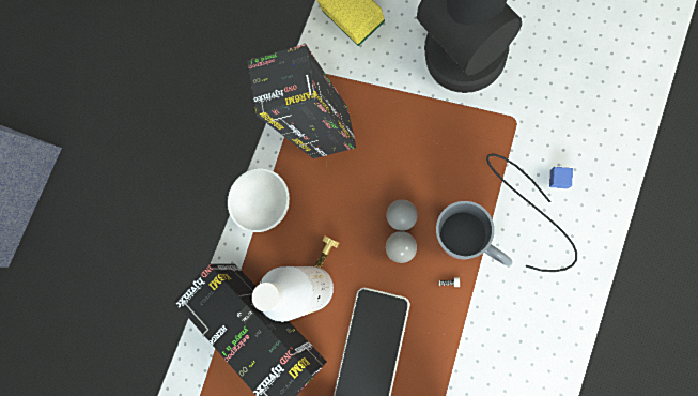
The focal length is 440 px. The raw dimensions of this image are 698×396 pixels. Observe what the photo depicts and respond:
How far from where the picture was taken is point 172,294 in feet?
5.664

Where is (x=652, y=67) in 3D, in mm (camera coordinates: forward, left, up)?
(579, -422, 180)

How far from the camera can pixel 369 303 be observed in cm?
61.4

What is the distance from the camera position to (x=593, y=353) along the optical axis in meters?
1.368

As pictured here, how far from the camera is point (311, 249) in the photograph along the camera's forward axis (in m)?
0.653

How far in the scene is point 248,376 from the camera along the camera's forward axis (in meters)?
0.571

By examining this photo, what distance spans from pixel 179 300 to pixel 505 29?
535 mm

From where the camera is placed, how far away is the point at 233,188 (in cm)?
66.6

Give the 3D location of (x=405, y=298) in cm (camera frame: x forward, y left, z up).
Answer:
(60.5, -7.9, -13.7)

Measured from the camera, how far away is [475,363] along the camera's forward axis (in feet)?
1.901

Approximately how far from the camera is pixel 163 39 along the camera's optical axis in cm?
190.5

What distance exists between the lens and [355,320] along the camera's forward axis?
615 millimetres

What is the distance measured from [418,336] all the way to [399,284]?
0.074m

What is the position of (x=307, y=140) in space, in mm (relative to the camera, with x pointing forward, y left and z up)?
(587, 53, 75)
